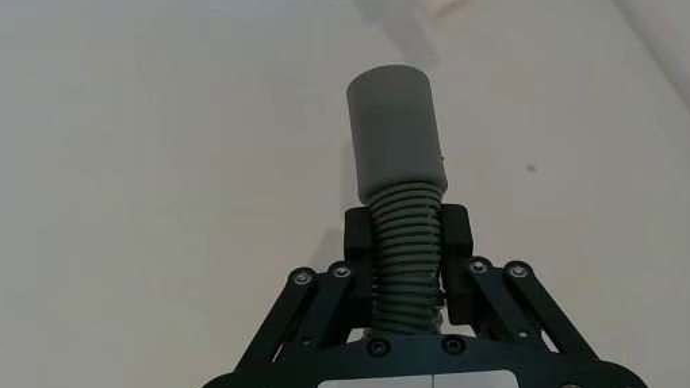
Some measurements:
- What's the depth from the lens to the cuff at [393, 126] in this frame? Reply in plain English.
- The distance between the camera and the cuff at [393, 126] comes out to 169 millimeters.
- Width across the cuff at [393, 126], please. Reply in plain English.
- For the cuff at [393, 126], the width is 27 millimeters.
